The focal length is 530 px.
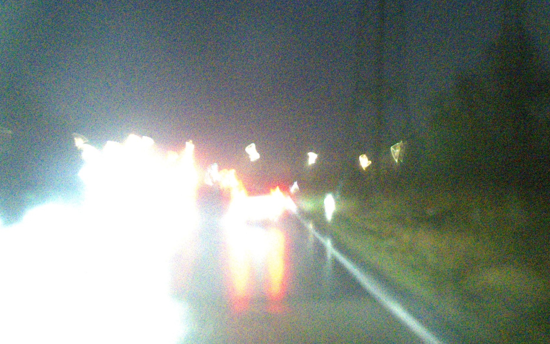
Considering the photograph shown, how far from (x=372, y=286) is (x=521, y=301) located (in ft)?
6.91

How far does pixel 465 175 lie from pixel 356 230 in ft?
19.1

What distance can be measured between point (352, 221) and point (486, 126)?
6859mm

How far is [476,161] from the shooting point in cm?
1834

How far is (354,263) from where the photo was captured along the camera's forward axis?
1033cm

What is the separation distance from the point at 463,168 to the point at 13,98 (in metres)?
43.7

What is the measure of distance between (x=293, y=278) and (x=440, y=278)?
7.88 ft

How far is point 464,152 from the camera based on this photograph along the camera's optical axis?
69.9 ft

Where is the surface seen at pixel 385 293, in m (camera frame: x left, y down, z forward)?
(-1.56, 1.63, 7.41)

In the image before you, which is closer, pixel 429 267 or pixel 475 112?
pixel 429 267

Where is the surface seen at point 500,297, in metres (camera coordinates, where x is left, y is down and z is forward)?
(-3.18, 1.69, 7.39)

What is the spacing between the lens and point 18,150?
3382 cm

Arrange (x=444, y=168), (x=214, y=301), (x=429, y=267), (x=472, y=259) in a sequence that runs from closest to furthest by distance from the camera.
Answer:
(x=214, y=301) < (x=429, y=267) < (x=472, y=259) < (x=444, y=168)

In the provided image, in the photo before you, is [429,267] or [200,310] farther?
[429,267]

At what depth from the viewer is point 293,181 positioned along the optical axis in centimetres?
5571

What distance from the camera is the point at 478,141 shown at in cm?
1927

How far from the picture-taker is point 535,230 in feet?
46.7

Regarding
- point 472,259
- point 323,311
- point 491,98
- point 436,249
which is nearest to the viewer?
point 323,311

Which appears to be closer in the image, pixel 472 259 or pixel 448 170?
pixel 472 259

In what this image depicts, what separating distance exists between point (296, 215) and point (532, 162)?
7628 mm

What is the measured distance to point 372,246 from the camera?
43.0 ft

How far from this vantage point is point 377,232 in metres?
16.8

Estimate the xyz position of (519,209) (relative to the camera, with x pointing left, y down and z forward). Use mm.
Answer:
(-7084, 1045, 15224)
